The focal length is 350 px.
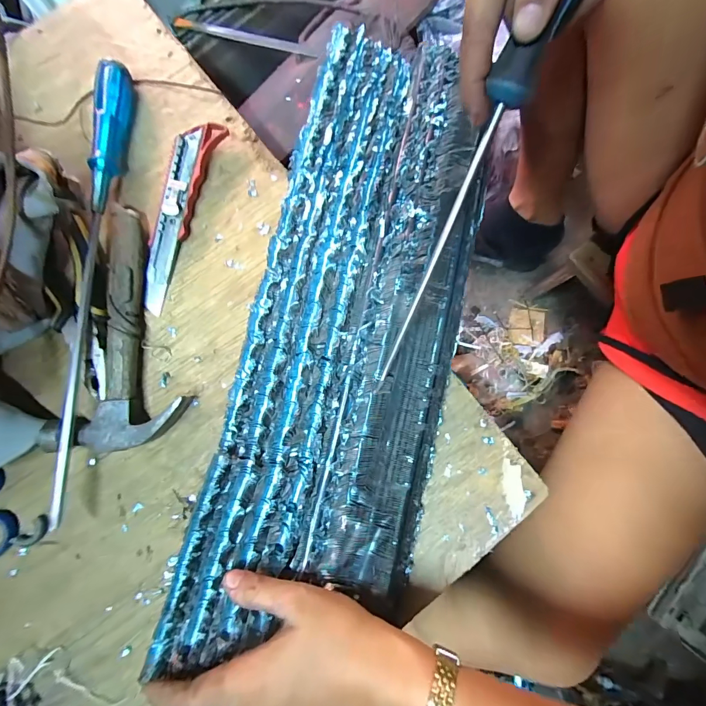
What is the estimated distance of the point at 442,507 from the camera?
292mm

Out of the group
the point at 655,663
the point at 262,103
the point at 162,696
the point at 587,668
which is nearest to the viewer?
the point at 162,696

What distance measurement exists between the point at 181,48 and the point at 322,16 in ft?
0.93

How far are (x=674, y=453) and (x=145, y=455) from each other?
496 mm

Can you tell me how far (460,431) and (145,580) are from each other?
28.2 cm

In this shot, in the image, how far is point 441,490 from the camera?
29.5 centimetres

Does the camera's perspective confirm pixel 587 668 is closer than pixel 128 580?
No

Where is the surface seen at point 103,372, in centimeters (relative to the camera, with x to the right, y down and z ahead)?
(-20.3, 1.6, 28.5)

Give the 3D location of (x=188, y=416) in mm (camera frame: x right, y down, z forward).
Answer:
(-139, 54, 296)

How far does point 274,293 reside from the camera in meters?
0.28

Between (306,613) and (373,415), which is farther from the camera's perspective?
(373,415)

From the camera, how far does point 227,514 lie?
25.5 cm

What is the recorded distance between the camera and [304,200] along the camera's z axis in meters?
0.30

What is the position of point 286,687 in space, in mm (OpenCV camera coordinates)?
(-40, 198, 207)

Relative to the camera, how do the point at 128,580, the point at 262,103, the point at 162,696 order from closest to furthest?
the point at 162,696, the point at 128,580, the point at 262,103

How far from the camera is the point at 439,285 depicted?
286 mm

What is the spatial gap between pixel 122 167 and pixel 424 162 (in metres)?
0.27

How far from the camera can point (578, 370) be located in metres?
0.63

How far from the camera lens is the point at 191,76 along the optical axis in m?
0.33

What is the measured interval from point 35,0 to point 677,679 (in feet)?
4.20

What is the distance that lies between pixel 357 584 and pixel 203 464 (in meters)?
0.15

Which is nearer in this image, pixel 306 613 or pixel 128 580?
pixel 306 613

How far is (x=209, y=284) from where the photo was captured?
0.31 metres
